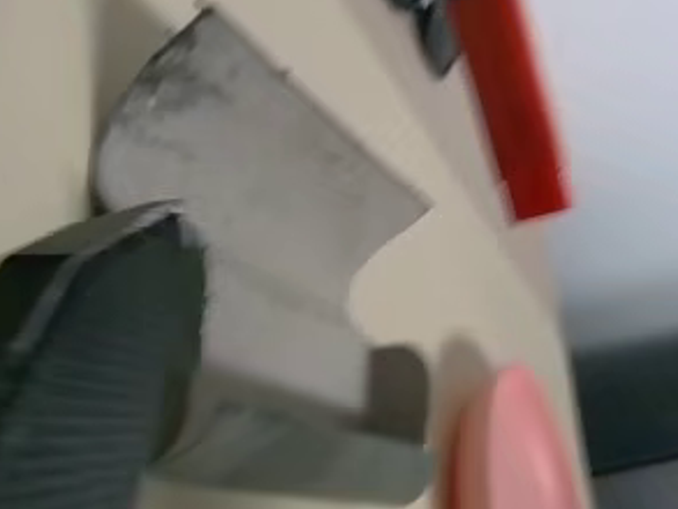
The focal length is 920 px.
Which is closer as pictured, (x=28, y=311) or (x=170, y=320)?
(x=28, y=311)

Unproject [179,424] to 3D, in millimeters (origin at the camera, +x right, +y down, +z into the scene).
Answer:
(-33, 35, 201)

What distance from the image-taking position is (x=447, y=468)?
0.41 metres

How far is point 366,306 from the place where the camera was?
0.38m

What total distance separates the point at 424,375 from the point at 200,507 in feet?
0.40

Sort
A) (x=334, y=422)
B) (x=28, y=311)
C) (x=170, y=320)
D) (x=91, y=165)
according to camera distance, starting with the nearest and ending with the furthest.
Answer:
(x=28, y=311) < (x=170, y=320) < (x=91, y=165) < (x=334, y=422)

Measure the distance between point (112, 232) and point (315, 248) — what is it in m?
0.26

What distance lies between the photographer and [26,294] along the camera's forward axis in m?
0.07

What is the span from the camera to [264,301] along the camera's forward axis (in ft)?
0.97

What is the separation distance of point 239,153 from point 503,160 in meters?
0.17

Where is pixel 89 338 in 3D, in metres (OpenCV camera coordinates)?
(-0.020, 0.007, 0.077)

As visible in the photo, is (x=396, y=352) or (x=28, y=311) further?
(x=396, y=352)

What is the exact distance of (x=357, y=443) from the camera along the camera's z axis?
0.26m

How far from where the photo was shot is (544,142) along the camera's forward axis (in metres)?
0.12

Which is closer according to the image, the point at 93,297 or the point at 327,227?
the point at 93,297

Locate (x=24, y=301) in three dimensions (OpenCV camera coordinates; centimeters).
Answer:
(-2.4, 0.3, 7.3)

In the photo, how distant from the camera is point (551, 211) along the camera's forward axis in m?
0.12

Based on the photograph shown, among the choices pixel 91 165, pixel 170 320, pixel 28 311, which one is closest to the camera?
pixel 28 311

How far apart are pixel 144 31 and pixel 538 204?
0.18 meters

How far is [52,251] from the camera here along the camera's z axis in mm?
81

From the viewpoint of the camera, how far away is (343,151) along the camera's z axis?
31.1 centimetres

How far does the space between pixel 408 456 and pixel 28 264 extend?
240mm

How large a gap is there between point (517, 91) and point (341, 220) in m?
0.22
